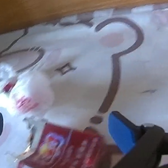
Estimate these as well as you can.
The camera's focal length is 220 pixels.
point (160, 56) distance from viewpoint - 27.7 centimetres
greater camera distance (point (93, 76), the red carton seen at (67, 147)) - point (93, 76)
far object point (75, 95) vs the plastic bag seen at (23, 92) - point (75, 95)
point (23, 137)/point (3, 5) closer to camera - point (23, 137)
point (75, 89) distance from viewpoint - 28.6 centimetres
